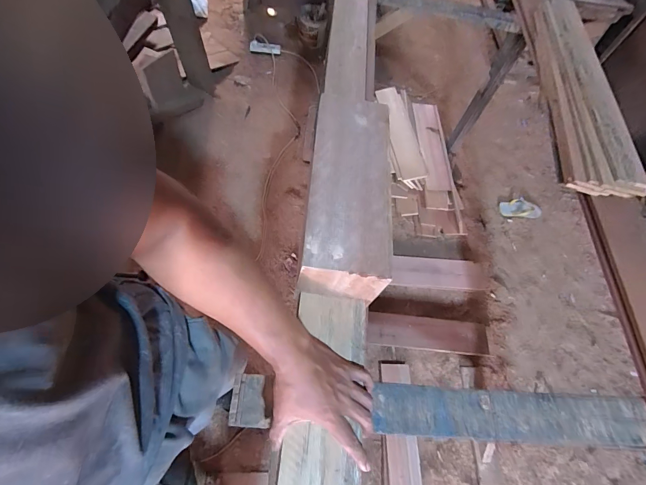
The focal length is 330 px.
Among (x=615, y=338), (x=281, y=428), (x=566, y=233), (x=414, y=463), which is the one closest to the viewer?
(x=281, y=428)

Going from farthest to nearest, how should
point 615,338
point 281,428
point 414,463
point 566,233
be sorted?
point 566,233, point 615,338, point 414,463, point 281,428

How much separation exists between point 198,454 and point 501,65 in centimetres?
178.5

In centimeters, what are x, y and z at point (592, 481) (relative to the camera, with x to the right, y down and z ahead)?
(95.8, 84.8, 118.0)

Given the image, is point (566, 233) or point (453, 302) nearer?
point (453, 302)

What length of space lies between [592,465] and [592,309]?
0.614 m

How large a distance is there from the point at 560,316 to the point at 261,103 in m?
1.873

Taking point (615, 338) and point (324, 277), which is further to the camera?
point (615, 338)

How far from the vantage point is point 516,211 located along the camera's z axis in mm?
1687

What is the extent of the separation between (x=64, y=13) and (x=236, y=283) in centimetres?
123.7

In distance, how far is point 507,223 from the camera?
65.40 inches

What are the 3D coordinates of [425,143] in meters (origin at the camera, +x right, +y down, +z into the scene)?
(0.532, -0.514, 1.730)

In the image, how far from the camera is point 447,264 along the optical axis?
1538 mm

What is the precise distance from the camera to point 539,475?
1179 mm

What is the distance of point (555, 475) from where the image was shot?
1181 mm

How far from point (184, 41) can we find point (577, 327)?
86.79 inches

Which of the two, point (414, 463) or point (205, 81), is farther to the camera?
point (205, 81)

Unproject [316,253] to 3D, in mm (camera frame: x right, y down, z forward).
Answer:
(-9, 15, 457)

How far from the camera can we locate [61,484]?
22.5 centimetres

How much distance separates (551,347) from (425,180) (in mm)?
889

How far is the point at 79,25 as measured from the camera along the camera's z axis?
105.0 centimetres

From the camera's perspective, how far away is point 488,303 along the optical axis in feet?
4.805

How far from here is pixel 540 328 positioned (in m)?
1.431
